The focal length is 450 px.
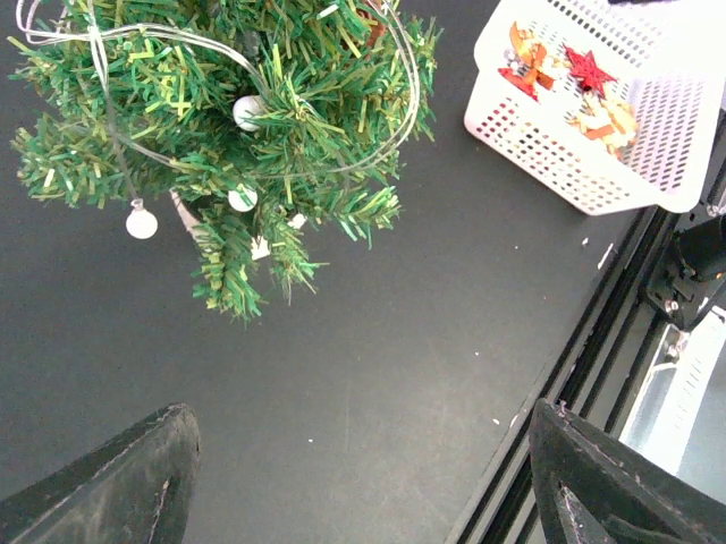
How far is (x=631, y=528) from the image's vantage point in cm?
6.1

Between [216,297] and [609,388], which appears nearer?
[216,297]

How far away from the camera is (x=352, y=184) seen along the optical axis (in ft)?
0.93

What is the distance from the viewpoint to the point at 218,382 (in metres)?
0.35

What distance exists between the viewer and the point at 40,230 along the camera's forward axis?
344 mm

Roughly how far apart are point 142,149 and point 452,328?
30.3cm

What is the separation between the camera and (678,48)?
2.026 feet

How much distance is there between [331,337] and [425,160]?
220 mm

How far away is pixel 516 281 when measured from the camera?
1.519 feet

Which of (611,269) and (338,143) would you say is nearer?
(338,143)

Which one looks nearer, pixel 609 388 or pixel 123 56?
pixel 123 56

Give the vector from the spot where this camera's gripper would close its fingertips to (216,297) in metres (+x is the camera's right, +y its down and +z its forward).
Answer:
(-0.075, -0.022, 0.129)

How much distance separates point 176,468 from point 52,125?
0.744 feet

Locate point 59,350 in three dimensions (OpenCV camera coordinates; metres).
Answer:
(-0.223, 0.055, 0.323)

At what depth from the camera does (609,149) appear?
53.9 centimetres

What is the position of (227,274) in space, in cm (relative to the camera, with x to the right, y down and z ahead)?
(-7.2, 0.0, 23.5)

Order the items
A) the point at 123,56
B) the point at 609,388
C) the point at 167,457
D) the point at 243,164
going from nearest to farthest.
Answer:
the point at 167,457 → the point at 123,56 → the point at 243,164 → the point at 609,388

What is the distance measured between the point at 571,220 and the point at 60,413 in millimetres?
521

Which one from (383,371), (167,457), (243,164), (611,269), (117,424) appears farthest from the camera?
(611,269)

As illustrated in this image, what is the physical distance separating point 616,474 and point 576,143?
41.0 centimetres

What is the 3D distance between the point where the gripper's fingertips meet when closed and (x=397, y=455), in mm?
300

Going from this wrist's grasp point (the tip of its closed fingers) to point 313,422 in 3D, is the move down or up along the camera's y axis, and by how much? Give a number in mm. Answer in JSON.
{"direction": "down", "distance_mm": 85}

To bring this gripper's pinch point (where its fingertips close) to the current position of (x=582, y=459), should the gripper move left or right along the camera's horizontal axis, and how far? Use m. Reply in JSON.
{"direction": "right", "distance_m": 0.035}

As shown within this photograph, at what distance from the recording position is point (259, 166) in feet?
0.69

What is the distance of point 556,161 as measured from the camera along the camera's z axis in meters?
0.46

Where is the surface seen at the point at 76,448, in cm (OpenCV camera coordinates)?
(-20.1, 12.0, 30.7)

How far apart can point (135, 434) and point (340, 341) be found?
0.31 meters
